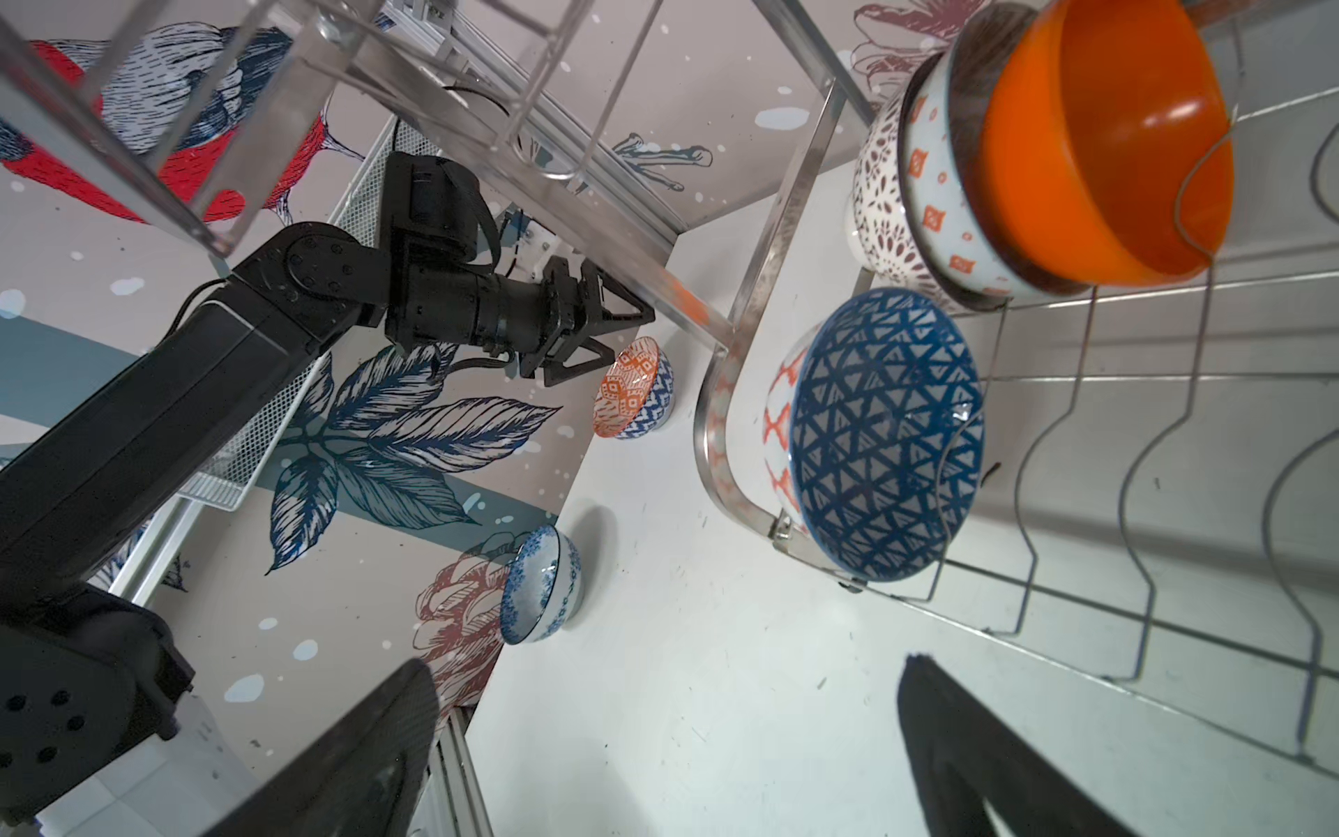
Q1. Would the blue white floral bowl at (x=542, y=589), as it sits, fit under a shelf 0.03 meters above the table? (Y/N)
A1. N

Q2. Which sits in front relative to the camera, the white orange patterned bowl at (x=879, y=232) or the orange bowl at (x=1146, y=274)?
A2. the orange bowl

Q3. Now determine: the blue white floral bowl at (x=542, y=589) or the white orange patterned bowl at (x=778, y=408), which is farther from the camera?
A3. the blue white floral bowl

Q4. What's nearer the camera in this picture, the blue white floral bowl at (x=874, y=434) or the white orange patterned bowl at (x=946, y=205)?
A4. the white orange patterned bowl

